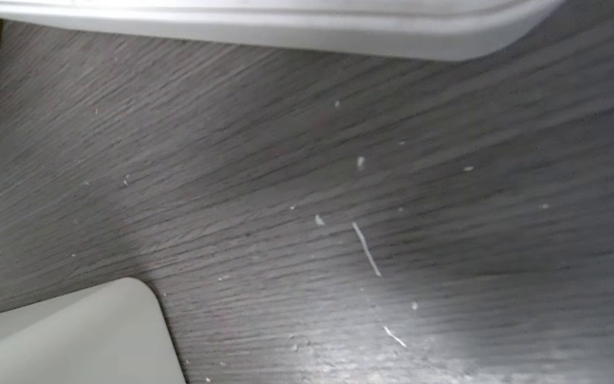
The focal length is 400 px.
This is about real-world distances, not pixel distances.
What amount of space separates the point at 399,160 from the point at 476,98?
0.87 inches

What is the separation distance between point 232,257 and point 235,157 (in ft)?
0.115

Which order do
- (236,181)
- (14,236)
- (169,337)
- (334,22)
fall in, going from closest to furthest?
(334,22), (236,181), (169,337), (14,236)

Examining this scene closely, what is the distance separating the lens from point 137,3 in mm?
75

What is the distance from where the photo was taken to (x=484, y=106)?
11.5 centimetres

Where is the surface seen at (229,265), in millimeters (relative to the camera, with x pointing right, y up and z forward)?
(-29, -26, 147)

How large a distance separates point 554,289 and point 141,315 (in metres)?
0.130

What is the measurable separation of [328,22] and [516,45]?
0.204 ft

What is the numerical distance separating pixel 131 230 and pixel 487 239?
0.410ft

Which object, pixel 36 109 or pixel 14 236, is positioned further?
pixel 14 236

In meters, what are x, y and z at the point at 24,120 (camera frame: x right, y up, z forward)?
(-0.138, 0.034, 0.168)

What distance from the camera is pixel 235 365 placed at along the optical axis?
0.504ft

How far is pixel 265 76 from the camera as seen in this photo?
13.0 centimetres

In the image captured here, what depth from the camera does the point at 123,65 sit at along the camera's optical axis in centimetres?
14.5

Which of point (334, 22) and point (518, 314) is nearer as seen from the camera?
point (334, 22)

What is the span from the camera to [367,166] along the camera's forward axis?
0.413 ft

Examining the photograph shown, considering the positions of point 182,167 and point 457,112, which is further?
point 182,167

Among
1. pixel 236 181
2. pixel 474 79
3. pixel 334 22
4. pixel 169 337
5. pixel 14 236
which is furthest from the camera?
pixel 14 236

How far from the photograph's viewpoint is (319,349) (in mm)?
141

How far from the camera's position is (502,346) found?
0.408 ft

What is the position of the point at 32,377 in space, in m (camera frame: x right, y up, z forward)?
(-0.083, -0.054, 0.104)

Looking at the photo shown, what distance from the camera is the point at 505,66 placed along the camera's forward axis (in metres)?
0.113

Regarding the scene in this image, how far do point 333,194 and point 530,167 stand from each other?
0.047 metres
